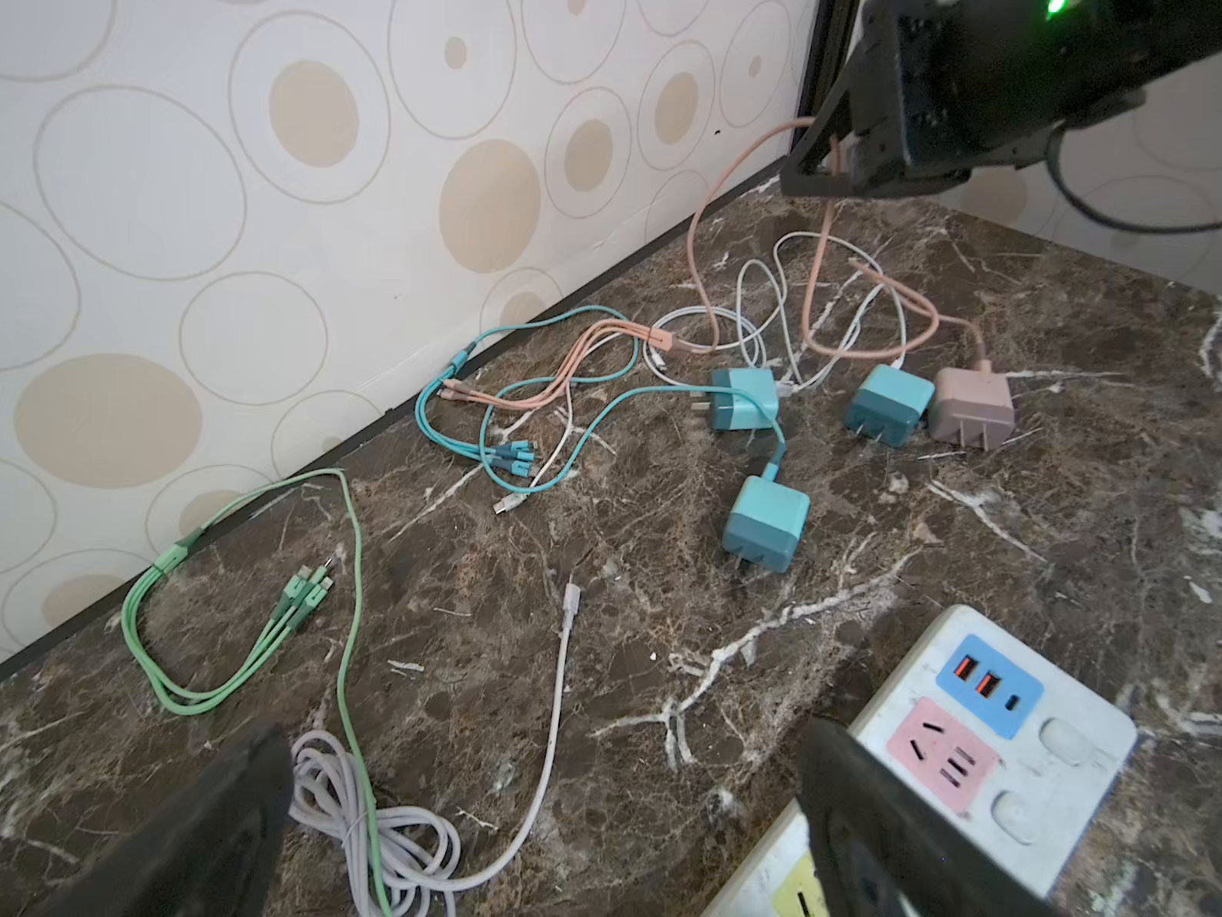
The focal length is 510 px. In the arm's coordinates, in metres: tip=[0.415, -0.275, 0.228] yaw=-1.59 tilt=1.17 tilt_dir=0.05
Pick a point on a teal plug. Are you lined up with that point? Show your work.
Teal plug: at (763, 526)
Spot straight below the gripper: (610, 859)
Gap right in the image: about 0.109 m
Gap up in the image: about 0.150 m
Image right, in the arm's axes = (cos(yaw), sin(yaw)) = (cos(-1.59), sin(-1.59)) = (-0.019, -1.000)
Image up, in the arm's axes = (-sin(yaw), cos(yaw)) = (1.000, -0.019)
Move = gap right * image right + gap up * image up = 0.109 * (-0.019, -1.000) + 0.150 * (1.000, -0.019) = (0.148, -0.112) m
New position = tip + move = (0.415, -0.275) + (0.148, -0.112) = (0.563, -0.387) m
Distance to move = sqrt(0.148^2 + (-0.112)^2) = 0.186 m
Lined up (within 0.02 m)? 0.186 >= 0.02, so no
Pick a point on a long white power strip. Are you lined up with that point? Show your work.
Long white power strip: at (982, 724)
Spot straight below the gripper: (610, 859)
Gap right in the image: about 0.178 m
Gap up in the image: about 0.041 m
Image right, in the arm's axes = (cos(yaw), sin(yaw)) = (cos(-1.59), sin(-1.59)) = (-0.019, -1.000)
Image up, in the arm's axes = (-sin(yaw), cos(yaw)) = (1.000, -0.019)
Move = gap right * image right + gap up * image up = 0.178 * (-0.019, -1.000) + 0.041 * (1.000, -0.019) = (0.038, -0.179) m
New position = tip + move = (0.415, -0.275) + (0.038, -0.179) = (0.453, -0.454) m
Distance to move = sqrt(0.038^2 + (-0.179)^2) = 0.183 m
Lined up (within 0.02 m)? 0.183 >= 0.02, so no
